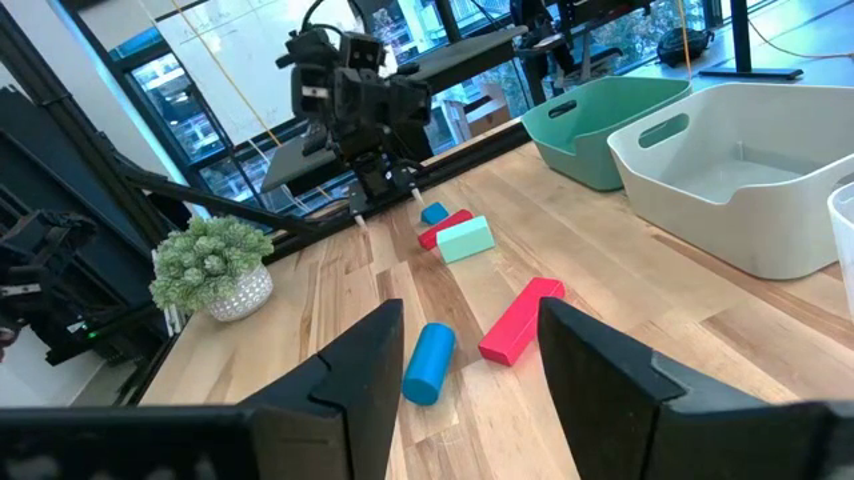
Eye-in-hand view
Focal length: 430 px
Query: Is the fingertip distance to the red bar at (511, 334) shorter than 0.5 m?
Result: yes
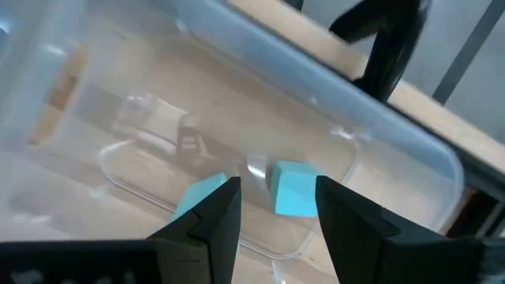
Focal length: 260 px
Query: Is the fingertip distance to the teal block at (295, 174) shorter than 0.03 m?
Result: no
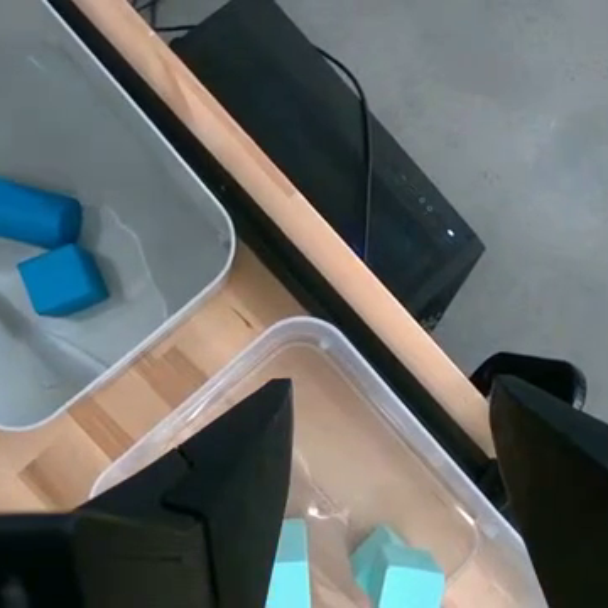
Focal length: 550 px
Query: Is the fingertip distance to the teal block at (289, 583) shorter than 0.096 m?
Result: no
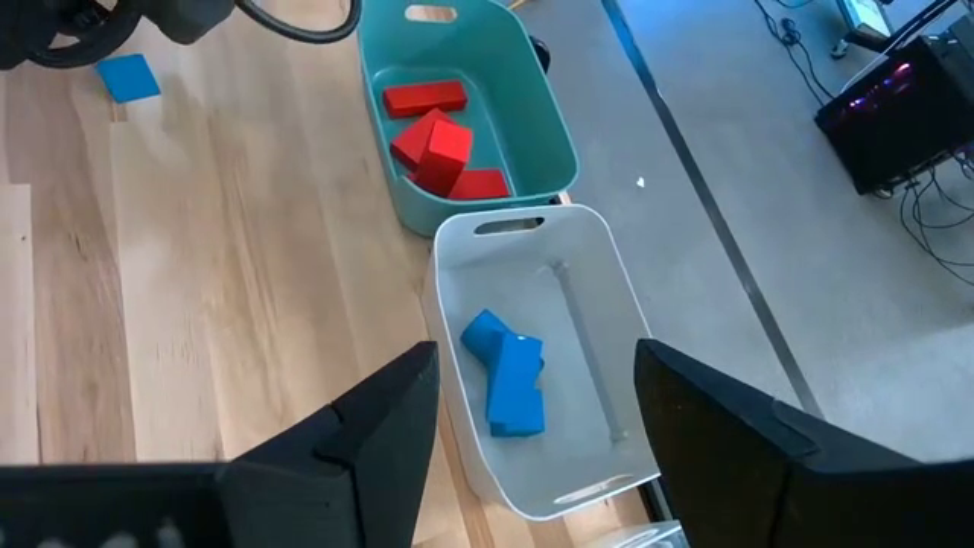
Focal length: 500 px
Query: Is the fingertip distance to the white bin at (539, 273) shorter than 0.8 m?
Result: yes
